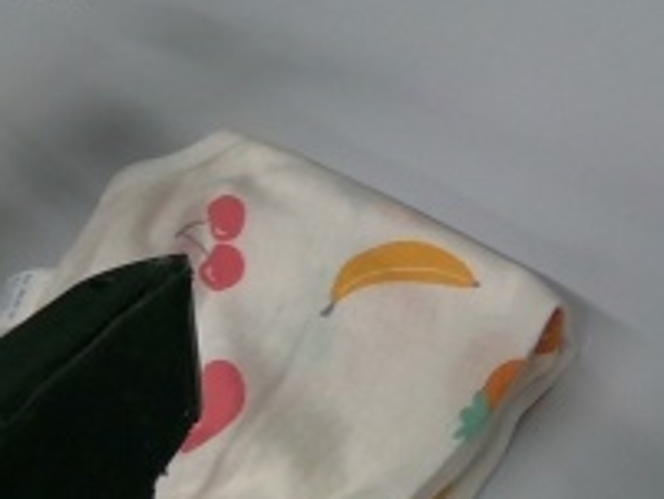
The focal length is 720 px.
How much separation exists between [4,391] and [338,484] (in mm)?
132

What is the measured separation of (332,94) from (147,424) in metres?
0.230

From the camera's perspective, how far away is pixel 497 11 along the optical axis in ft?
0.935

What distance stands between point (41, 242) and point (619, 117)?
231 millimetres

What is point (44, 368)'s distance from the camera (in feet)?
0.227

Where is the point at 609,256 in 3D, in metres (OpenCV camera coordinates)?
(0.081, 0.002, 0.199)

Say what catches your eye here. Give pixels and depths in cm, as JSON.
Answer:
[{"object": "cloth", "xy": [355, 325], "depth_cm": 21.2}]

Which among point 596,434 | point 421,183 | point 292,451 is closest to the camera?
point 596,434

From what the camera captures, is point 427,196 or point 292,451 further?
point 427,196

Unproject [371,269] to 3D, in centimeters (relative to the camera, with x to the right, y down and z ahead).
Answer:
(1.2, 0.6, 21.6)

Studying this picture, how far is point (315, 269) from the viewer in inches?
8.87

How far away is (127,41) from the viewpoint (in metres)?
0.391

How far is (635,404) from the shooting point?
0.172 metres

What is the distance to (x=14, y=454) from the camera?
0.063m

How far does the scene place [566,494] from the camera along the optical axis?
0.551ft

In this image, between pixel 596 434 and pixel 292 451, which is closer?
pixel 596 434

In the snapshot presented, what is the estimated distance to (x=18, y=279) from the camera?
11.80 inches

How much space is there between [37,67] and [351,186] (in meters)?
0.246
